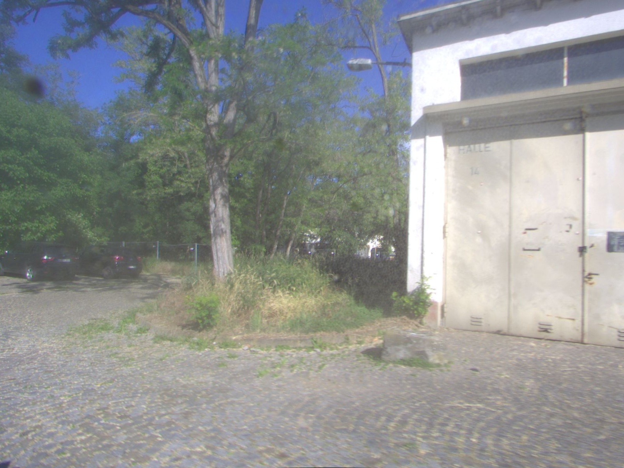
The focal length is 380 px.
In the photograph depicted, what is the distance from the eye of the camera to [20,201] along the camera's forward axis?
22.2 m

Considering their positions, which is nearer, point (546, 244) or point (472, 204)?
point (546, 244)

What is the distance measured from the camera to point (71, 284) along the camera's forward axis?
1568 centimetres

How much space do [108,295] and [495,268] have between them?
39.0 feet

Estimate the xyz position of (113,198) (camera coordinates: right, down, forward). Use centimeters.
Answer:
(-2075, -354, 4094)

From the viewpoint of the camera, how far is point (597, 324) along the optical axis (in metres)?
5.84

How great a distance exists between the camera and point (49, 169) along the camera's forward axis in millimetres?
23599

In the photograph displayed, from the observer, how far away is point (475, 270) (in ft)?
22.2

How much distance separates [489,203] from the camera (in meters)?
6.74

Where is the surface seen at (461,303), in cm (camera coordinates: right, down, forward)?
(273, 121, 686)

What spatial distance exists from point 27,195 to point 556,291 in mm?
25775

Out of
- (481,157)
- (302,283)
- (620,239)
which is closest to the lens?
(620,239)

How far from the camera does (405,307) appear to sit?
718 cm

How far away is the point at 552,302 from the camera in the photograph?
615 centimetres

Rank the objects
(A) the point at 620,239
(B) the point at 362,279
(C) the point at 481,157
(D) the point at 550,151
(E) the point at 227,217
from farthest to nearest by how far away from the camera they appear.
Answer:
(B) the point at 362,279
(E) the point at 227,217
(C) the point at 481,157
(D) the point at 550,151
(A) the point at 620,239

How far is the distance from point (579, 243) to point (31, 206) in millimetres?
26937

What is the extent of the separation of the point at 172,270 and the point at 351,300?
19828mm

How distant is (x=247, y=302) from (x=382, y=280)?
4.96 metres

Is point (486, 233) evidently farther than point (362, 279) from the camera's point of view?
No

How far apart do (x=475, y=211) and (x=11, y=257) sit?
20351 millimetres

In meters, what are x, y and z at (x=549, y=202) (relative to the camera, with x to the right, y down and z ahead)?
(3.97, -0.50, 6.28)

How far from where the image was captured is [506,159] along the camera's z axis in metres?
6.63
